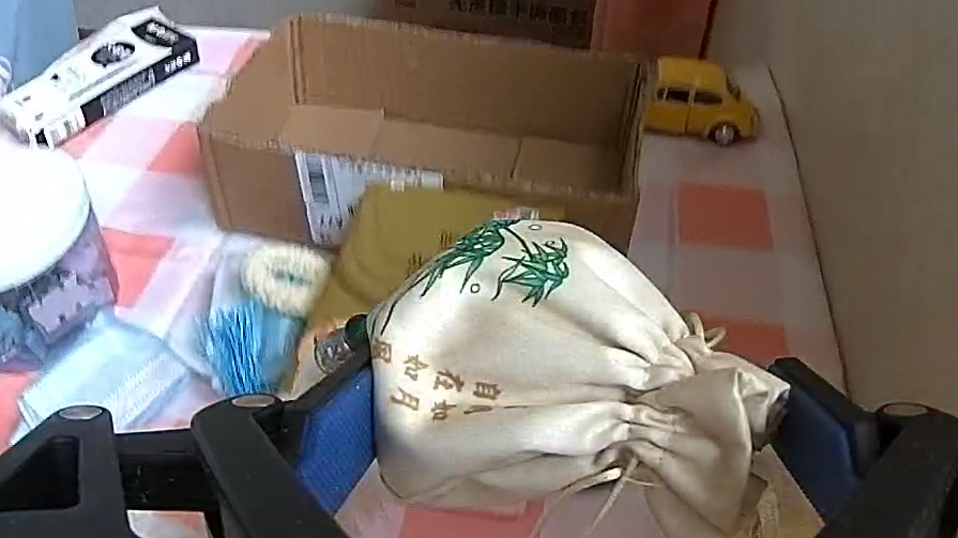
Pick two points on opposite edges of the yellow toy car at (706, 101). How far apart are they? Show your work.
Physical span ≈ 5.0 cm
Edges: (699, 136), (714, 64)
Span in the image = √((714 - 699)² + (136 - 64)²) = 74 px
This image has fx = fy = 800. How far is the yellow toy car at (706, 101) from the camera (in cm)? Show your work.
Depth = focal length · physical span / span in the image = 800 · 5.0 / 74 = 54.1 cm
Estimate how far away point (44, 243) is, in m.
0.297
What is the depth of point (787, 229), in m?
0.461
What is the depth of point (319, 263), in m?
0.355
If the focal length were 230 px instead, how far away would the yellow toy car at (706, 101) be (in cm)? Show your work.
Depth = focal length · physical span / span in the image = 230 · 5.0 / 74 = 15.5 cm
